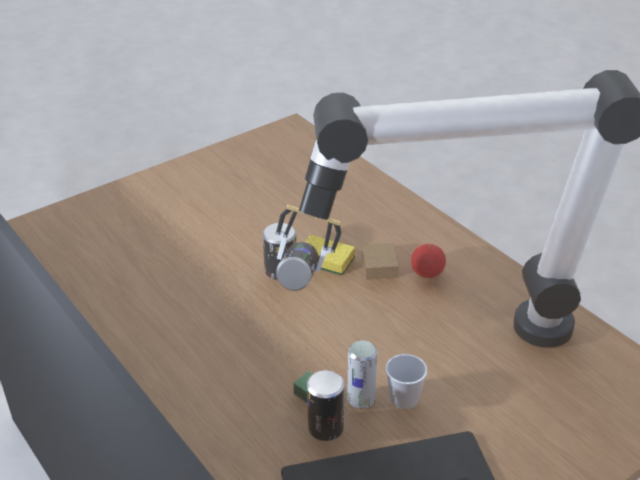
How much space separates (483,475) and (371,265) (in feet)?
1.906

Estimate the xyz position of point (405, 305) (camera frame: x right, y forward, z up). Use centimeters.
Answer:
(18.3, 196.1, -14.0)

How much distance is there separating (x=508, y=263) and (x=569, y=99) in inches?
22.84

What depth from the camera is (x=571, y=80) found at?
4.141 meters

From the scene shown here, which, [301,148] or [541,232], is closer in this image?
[301,148]

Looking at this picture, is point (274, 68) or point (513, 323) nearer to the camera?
point (513, 323)

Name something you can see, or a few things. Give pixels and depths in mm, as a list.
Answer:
- can [325, 405]: 1604 mm

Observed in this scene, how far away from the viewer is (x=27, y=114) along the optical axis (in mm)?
3939

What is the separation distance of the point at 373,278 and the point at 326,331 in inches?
7.81

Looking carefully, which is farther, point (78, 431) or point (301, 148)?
point (301, 148)

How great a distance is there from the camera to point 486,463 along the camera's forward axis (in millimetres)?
1608

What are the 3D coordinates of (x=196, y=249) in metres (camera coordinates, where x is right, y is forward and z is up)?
(-0.287, 2.124, -0.022)

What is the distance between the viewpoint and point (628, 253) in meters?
3.133

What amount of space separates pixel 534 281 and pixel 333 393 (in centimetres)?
48.6

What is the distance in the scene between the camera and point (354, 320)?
6.314ft

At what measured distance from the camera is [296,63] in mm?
4302

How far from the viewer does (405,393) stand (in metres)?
1.690

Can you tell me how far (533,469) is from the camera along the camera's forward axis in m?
1.611
